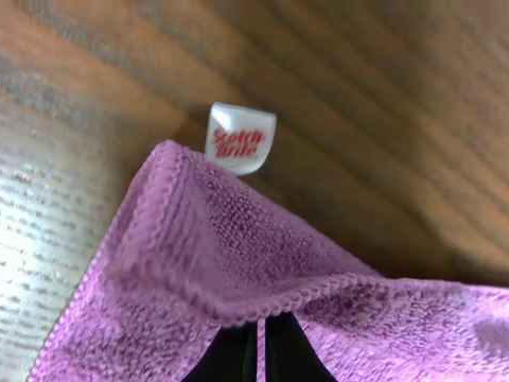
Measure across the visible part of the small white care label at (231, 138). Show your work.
Physical size ≈ 2.1 cm
Edge pixels: (207, 134), (270, 146)
Size in pixels = √((270 - 207)² + (146 - 134)²) = 64 px
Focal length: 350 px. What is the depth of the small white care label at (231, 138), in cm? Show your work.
Depth = focal length · physical size / size in pixels = 350 · 2.1 / 64 = 11.5 cm
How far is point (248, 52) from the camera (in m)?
0.10
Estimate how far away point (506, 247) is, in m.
0.16
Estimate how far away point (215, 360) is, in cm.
6.0
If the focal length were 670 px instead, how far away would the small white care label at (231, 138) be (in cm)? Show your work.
Depth = focal length · physical size / size in pixels = 670 · 2.1 / 64 = 22.0 cm
